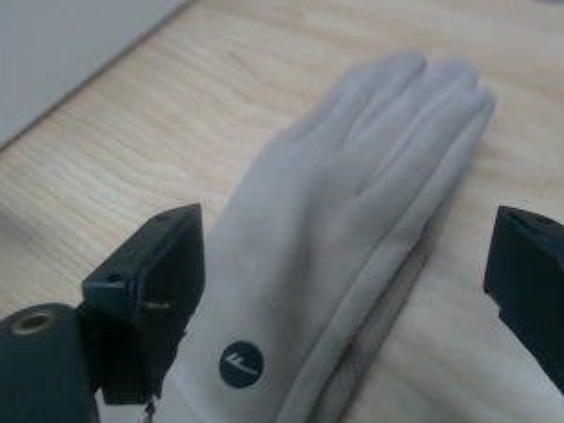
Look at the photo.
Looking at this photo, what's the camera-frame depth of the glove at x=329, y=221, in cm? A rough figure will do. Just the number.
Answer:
17
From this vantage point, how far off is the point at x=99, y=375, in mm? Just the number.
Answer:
70
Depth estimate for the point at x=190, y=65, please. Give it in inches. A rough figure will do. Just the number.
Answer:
11
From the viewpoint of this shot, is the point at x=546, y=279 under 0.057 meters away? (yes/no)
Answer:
No.
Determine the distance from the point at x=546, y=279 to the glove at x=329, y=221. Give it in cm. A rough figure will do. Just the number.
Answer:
10
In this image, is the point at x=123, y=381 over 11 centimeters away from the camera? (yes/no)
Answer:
No.
